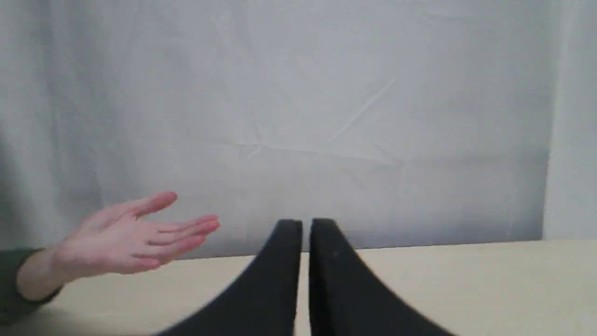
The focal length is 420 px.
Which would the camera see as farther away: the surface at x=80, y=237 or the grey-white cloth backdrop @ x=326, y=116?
the grey-white cloth backdrop @ x=326, y=116

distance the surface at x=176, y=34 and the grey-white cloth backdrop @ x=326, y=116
approx. 27.6 centimeters

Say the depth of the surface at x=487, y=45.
approx. 63.5 centimeters

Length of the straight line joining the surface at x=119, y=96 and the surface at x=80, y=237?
approx. 34.3 centimeters

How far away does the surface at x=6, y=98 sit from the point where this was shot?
approx. 72.8 centimeters

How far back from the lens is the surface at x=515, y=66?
approx. 63.8 centimeters

